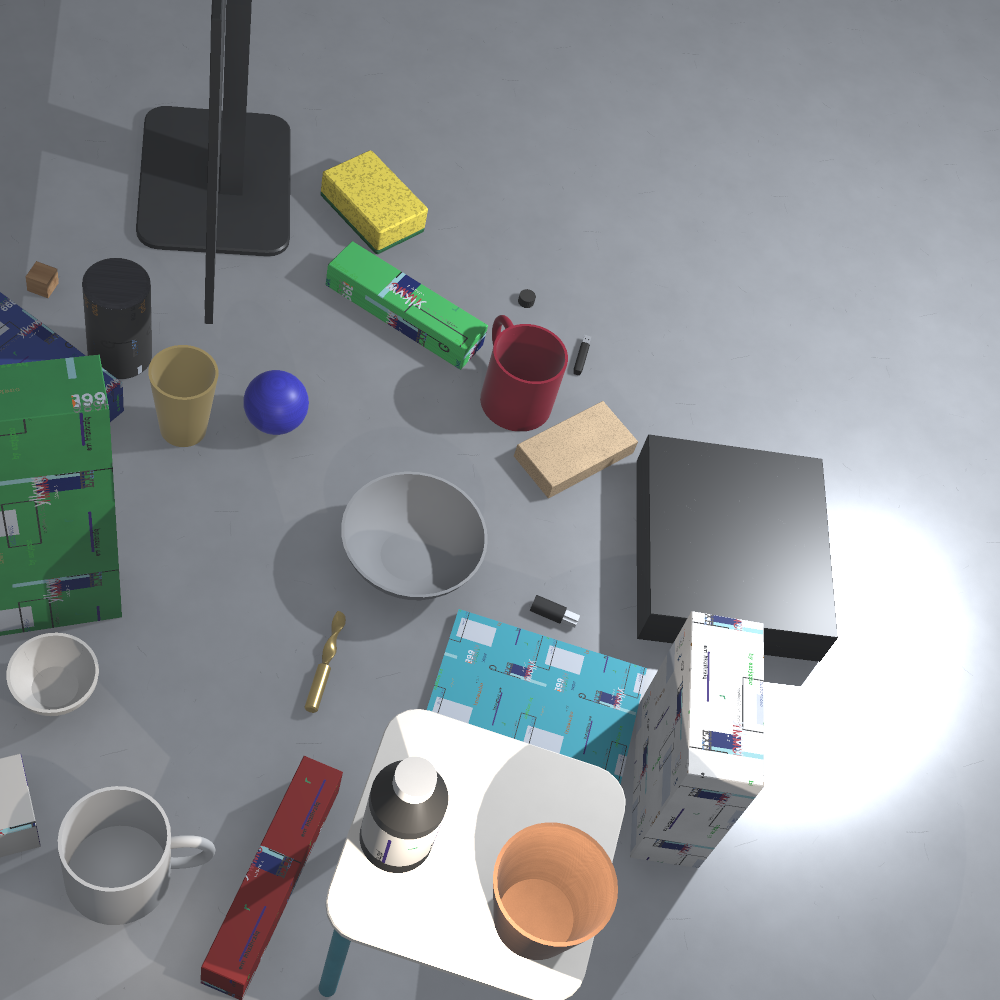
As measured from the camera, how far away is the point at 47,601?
55.26 inches

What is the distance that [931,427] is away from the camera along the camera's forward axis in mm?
1771

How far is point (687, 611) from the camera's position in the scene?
59.66 inches

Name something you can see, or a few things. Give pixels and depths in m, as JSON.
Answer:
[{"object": "ball", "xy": [276, 402], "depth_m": 1.558}, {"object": "bottle", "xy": [403, 815], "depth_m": 1.090}]

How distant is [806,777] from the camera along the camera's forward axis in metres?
1.499

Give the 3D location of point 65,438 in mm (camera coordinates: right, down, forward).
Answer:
(-339, -48, 1205)

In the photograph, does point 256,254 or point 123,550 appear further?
point 256,254

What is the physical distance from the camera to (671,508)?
1.580 m

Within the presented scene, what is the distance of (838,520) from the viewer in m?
1.675

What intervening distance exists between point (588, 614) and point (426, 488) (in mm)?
207

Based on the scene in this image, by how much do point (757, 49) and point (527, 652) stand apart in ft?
3.294

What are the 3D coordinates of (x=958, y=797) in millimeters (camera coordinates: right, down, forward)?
(450, 292, 1515)

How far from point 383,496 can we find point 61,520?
1.184 feet

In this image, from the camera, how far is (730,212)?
1905 millimetres

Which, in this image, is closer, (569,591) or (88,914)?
(88,914)

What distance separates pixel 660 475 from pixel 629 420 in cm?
12.0

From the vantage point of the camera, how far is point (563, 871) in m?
1.159

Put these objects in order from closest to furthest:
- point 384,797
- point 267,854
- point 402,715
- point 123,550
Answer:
point 384,797
point 402,715
point 267,854
point 123,550
